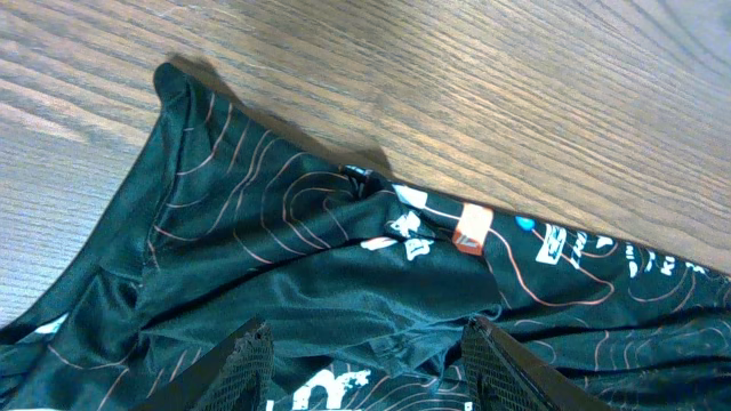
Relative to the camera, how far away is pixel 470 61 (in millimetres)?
262

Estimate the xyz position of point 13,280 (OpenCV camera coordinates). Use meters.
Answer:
(-0.193, 0.040, 0.199)

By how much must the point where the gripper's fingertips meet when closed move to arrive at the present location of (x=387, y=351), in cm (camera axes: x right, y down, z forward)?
(1.3, 6.1, 14.7)

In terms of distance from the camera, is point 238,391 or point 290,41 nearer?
point 238,391

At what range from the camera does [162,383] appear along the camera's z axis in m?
0.22

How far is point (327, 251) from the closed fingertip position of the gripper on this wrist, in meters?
0.13

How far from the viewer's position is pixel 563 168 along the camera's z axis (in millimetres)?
299

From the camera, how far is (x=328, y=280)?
21.8 cm

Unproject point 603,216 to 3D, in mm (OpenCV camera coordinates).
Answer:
(203, 9, 319)

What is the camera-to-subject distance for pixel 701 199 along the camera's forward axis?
1.160 feet

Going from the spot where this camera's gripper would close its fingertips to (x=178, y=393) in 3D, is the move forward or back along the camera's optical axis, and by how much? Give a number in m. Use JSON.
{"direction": "back", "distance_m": 0.038}

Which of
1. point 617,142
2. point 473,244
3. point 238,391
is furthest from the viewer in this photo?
point 617,142

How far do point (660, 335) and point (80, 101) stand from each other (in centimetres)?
48.6

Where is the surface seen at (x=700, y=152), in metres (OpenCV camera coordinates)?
(0.311, -0.051, 0.344)

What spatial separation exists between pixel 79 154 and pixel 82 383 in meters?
0.13

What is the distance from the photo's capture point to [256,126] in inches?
8.67

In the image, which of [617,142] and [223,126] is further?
[617,142]

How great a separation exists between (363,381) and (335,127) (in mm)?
171

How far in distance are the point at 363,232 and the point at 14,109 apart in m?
0.20

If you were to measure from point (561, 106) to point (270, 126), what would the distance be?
0.22 meters

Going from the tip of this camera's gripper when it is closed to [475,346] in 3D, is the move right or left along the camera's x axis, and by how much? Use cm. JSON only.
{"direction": "right", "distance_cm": 2.6}

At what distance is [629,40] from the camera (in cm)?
30.2

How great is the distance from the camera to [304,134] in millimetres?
235

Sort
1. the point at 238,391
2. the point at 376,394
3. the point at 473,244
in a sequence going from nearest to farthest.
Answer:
the point at 238,391
the point at 376,394
the point at 473,244

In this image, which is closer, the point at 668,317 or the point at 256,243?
the point at 256,243

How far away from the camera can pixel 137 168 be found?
8.14 inches

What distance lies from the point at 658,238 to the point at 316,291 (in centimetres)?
32.7
